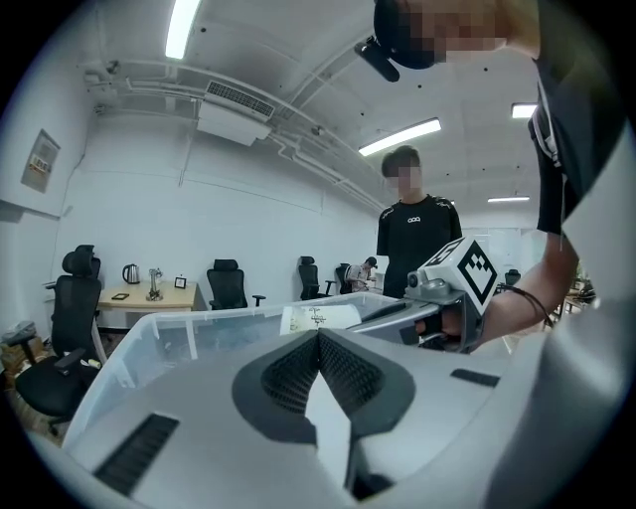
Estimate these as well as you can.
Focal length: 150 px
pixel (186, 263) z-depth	5.3ft.
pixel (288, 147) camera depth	7.1ft.
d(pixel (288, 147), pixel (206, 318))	9.0ft.
